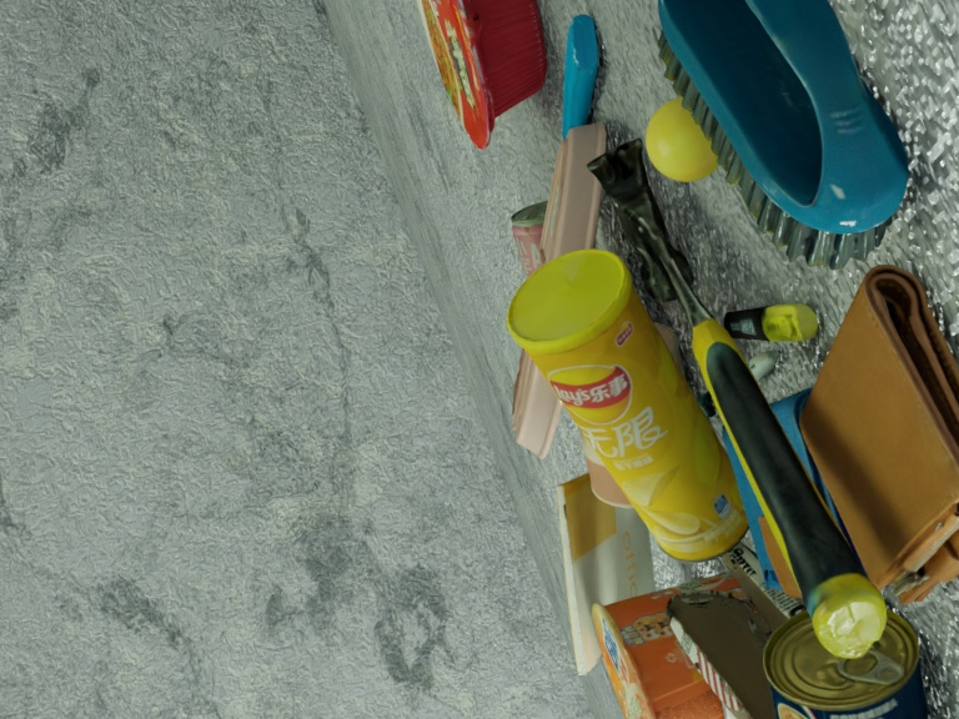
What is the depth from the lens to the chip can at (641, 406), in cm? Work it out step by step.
Opposite edges: (547, 261), (707, 560)
Real size across the line of sight ≈ 19.9 cm
Size in pixels = √((707 − 547)² + (560 − 261)²) = 339 px
Focal length ≈ 1150 px
Depth = focal length × real size ÷ size in pixels = 1150 × 19.9 ÷ 339 = 67.5 cm
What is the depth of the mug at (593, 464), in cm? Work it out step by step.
Opposite edges: (663, 324), (600, 501)
Real size across the line of sight ≈ 13.4 cm
Size in pixels = √((663 − 600)² + (501 − 324)²) = 188 px
Depth = focal length × real size ÷ size in pixels = 1150 × 13.4 ÷ 188 = 82.0 cm
